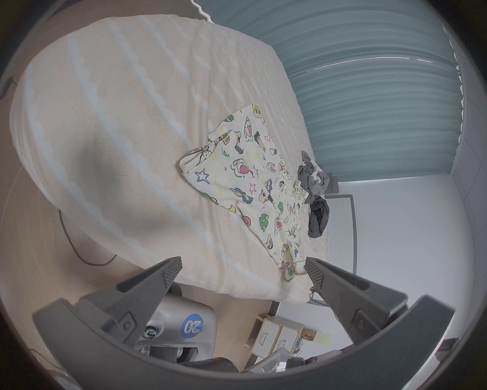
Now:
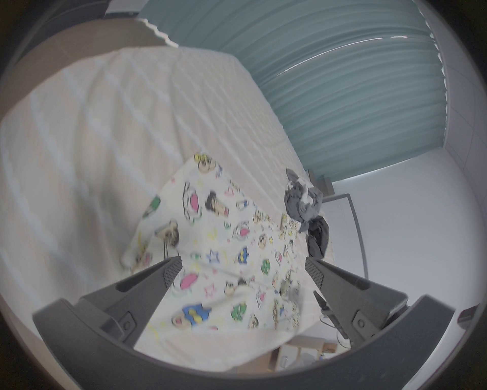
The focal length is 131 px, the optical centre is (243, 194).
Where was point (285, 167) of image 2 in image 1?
[301, 149]
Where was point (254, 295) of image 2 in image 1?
[274, 218]
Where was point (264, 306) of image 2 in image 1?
[278, 235]
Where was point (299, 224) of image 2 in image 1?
[307, 194]
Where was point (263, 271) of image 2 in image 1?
[279, 210]
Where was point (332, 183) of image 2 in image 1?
[339, 182]
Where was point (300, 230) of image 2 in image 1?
[306, 200]
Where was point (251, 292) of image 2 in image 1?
[273, 212]
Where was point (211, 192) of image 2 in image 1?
[257, 132]
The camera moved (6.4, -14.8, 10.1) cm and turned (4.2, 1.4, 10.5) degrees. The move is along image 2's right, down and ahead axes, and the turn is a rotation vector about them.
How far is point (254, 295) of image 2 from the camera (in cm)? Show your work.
Same point in image 1: (274, 218)
Lens distortion: too large to triangulate
Depth by eye ≈ 24.9 cm
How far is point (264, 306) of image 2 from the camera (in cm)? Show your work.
Same point in image 1: (278, 235)
Lens distortion: too large to triangulate
Depth by eye ≈ 26.9 cm
